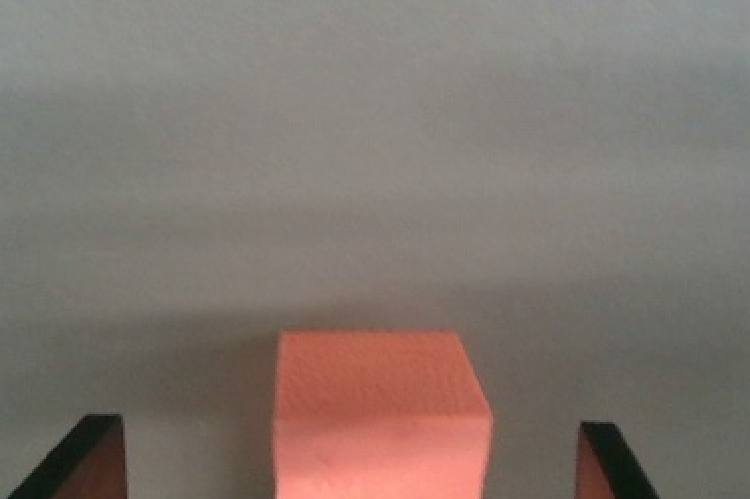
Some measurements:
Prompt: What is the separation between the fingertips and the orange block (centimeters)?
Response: 4.4cm away.

